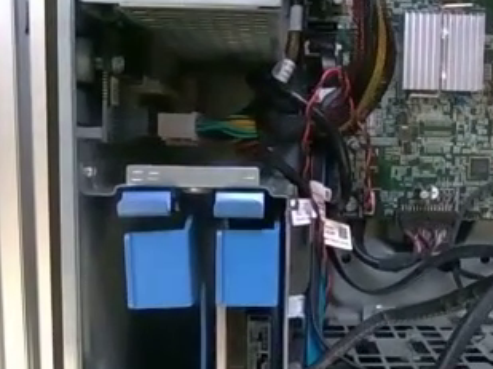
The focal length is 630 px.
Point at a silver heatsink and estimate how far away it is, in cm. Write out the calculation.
Location: (445, 42)
Edge pixels: (445, 10), (445, 90)
Size in the image = 90 − 10 = 80 px
Real size ≈ 4.2 cm
Depth = focal length × real size ÷ size in the image = 630 × 4.2 ÷ 80 = 33.1 cm
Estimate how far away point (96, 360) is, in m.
0.23
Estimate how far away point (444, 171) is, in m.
0.36
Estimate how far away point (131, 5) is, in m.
0.20
